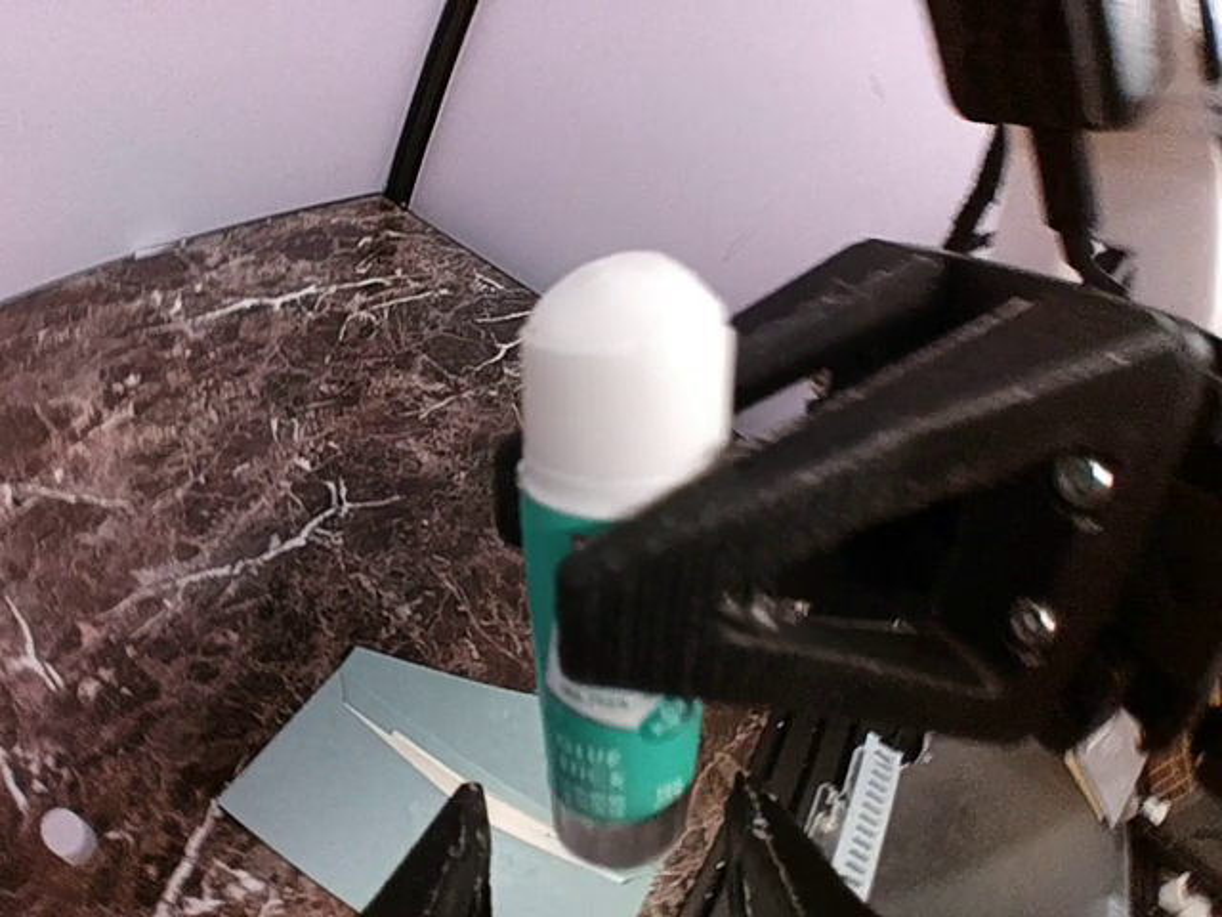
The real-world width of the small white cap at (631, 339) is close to 2.2 cm.
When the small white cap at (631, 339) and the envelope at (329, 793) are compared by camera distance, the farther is the envelope.
